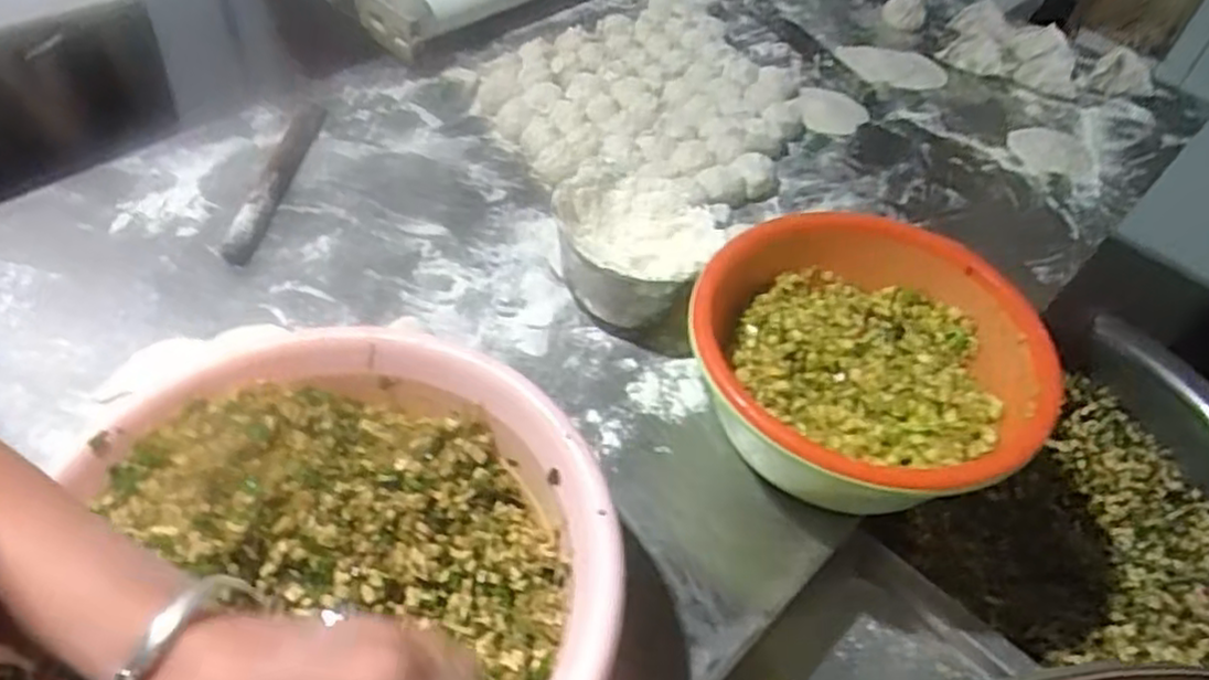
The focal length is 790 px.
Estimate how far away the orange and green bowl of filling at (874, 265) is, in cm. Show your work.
Endpoints: (695, 357), (1060, 360)
True size ~ 30.2 cm
Apparent size = sqrt((1060 - 695)**2 + (360 - 357)**2) = 365 px
Distance from the camera = focal length * true size / apparent size = 790 * 30.2 / 365 = 65.4 cm
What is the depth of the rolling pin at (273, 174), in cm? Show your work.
Endpoints: (318, 103), (228, 263)
True size ~ 19.6 cm
Apparent size = sqrt((318 - 228)**2 + (263 - 103)**2) = 184 px
Distance from the camera = focal length * true size / apparent size = 790 * 19.6 / 184 = 84.2 cm
